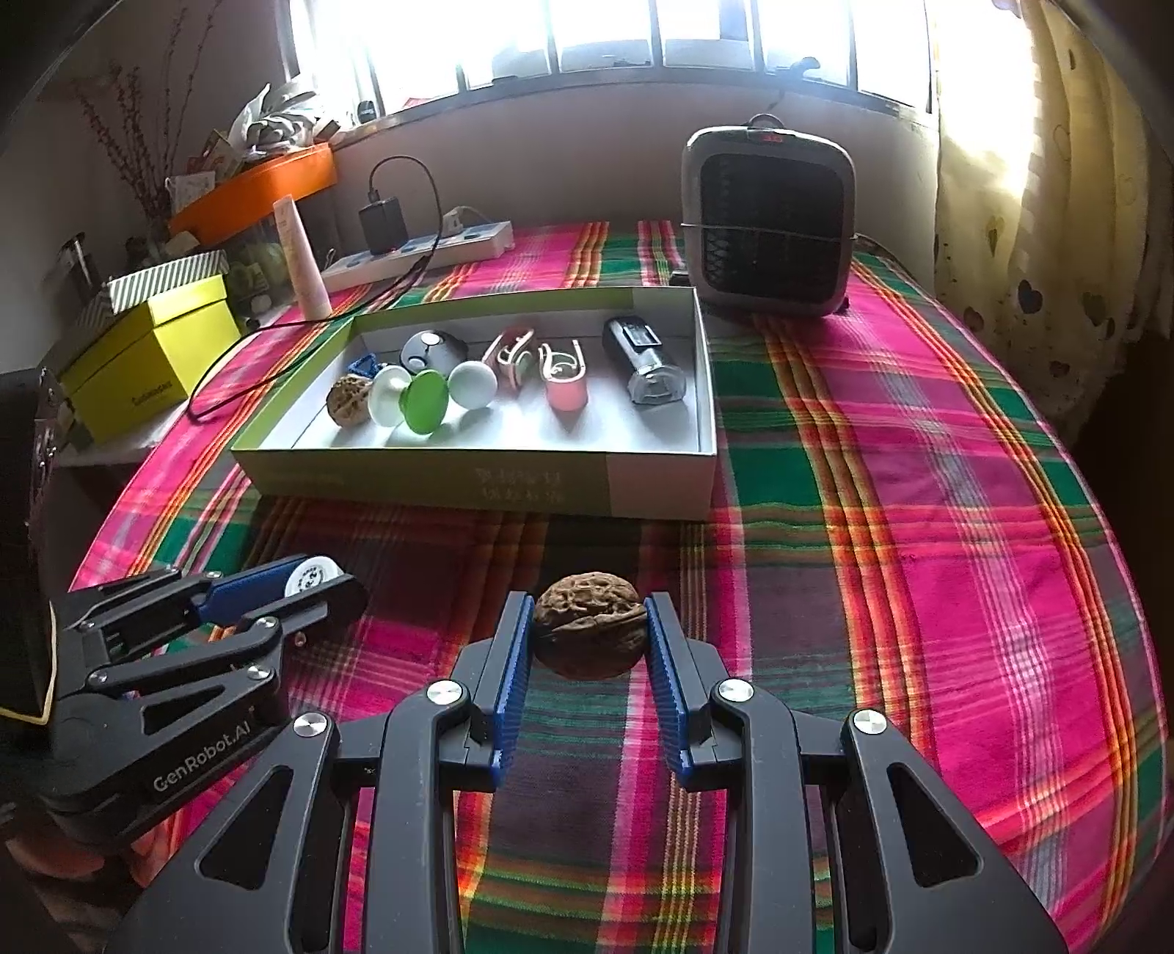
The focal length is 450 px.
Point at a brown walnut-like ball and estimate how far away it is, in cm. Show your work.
Location: (593, 617)
Endpoints: (535, 626), (646, 626)
Apparent size = 646 - 535 = 111 px
Physical size ~ 2.7 cm
Depth = focal length * physical size / apparent size = 450 * 2.7 / 111 = 10.9 cm
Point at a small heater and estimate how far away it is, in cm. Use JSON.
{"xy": [768, 197], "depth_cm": 22.1}
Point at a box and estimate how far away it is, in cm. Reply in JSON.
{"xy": [617, 459], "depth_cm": 15.3}
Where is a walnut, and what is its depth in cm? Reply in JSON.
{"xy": [348, 395], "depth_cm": 22.6}
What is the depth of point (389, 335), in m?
0.291
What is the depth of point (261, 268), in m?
0.469
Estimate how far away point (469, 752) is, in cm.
6.8
